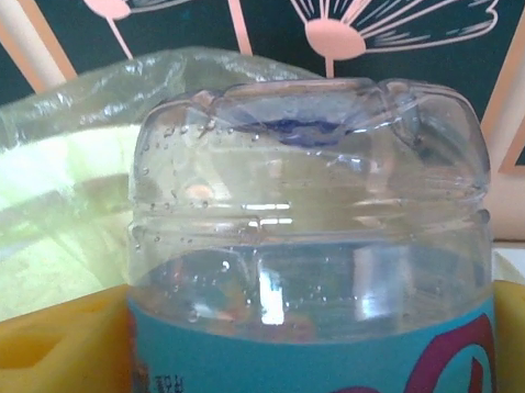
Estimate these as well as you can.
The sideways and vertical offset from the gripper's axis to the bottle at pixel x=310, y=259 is 0.1 centimetres to the left and 2.3 centimetres up.
